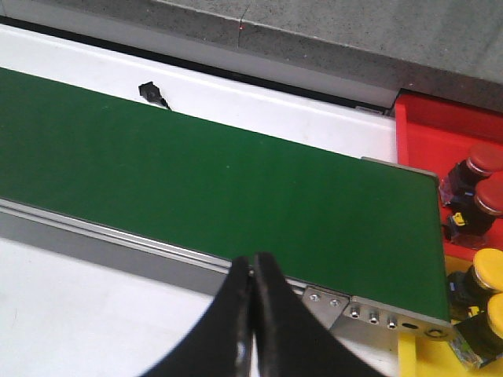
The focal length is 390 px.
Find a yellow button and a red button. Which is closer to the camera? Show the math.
Yellow button: pixel (488, 259), depth ≈ 31.7 cm
Red button: pixel (486, 156), depth ≈ 39.8 cm
Compare the depths: 31.7 < 39.8
Closer: yellow button
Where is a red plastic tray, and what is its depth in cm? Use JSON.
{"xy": [437, 129], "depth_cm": 53.3}
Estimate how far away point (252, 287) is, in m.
0.09
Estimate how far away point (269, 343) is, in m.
0.07
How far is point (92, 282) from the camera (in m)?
0.34
